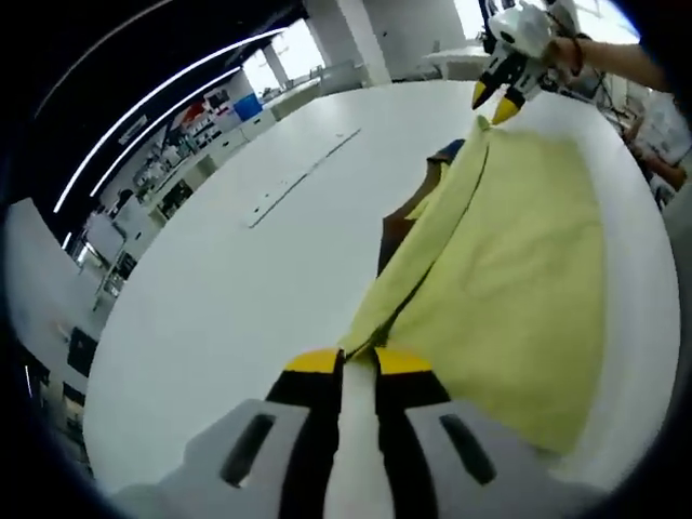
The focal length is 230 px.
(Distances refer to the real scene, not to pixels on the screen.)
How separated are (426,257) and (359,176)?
17.5 centimetres

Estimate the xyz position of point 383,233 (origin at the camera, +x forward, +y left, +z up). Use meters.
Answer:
(0.219, -0.028, 0.021)

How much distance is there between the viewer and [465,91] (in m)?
0.43

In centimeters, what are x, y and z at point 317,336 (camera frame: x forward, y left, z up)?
(17.6, 3.1, -6.7)

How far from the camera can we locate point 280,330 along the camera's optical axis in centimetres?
19.2

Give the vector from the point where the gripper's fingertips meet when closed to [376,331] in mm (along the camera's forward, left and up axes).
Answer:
(26, -18, -2)

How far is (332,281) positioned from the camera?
206 mm

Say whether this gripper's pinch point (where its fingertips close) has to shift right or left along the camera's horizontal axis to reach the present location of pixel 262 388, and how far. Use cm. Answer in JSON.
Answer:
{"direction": "left", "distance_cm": 7.7}

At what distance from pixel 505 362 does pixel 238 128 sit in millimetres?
2430

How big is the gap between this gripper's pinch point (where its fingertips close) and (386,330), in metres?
0.04

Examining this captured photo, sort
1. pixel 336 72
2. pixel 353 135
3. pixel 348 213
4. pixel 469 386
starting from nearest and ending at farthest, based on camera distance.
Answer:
pixel 469 386 < pixel 348 213 < pixel 353 135 < pixel 336 72

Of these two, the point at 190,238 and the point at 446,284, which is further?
the point at 190,238

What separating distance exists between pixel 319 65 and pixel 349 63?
87.99 inches

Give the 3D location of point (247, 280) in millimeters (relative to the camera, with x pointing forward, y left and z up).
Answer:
(252, 130, -31)

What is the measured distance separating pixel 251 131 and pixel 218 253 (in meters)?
2.12

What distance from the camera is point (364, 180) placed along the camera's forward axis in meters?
0.29

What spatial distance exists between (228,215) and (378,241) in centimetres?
32.8

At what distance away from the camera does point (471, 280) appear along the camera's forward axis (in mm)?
151

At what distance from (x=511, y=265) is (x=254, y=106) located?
2.61 m

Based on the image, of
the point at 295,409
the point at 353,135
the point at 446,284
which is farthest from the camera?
the point at 353,135

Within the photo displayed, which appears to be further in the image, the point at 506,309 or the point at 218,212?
the point at 218,212

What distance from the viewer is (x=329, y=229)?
25.2 centimetres

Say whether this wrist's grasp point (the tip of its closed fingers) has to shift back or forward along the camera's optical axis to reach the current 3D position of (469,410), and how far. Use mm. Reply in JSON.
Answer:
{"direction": "back", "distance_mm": 66}

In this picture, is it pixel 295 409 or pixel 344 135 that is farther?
pixel 344 135

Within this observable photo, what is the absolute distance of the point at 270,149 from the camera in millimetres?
560

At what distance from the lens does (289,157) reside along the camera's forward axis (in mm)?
454

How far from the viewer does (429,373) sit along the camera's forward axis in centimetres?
8.6
